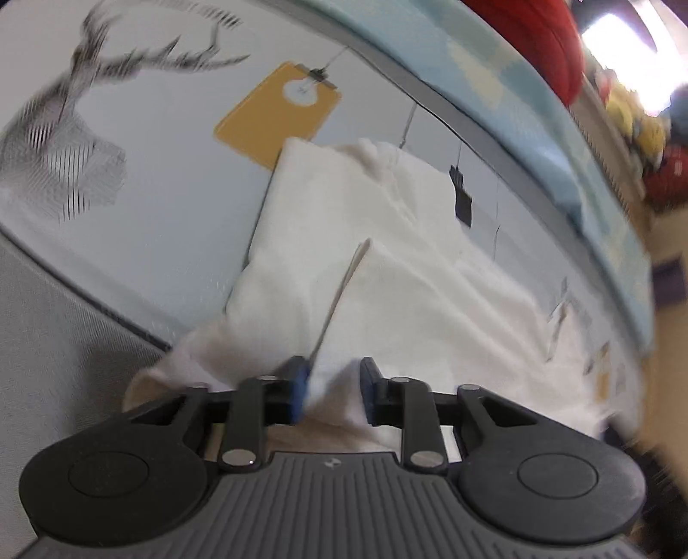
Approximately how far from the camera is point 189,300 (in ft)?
0.511

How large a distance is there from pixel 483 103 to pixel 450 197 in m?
0.237

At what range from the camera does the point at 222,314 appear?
0.156 meters

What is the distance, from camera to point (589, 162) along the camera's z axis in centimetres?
50.0

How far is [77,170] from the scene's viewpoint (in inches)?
5.27

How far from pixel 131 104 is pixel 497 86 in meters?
0.477

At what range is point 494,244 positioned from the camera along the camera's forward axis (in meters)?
0.298

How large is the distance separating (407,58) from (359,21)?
75 millimetres

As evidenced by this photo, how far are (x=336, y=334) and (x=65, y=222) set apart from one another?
167 millimetres

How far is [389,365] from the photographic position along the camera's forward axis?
0.177m

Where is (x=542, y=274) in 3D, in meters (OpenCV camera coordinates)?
(0.256, -0.018, 0.341)

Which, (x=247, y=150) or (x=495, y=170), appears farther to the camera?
(x=495, y=170)

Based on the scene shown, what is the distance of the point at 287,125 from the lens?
211 mm

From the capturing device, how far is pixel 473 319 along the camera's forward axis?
222mm

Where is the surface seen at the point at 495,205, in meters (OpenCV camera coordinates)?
(0.176, -0.093, 0.319)

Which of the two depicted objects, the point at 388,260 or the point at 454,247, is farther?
the point at 454,247

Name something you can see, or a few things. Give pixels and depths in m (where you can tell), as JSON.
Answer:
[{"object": "pale printed sheet", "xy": [172, 207], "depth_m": 0.161}, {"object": "big red cushion", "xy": [537, 34]}, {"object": "light blue blanket", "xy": [495, 64], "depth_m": 0.384}, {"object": "black stripy deer drawing", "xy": [64, 172]}]

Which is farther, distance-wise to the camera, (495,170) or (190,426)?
(495,170)
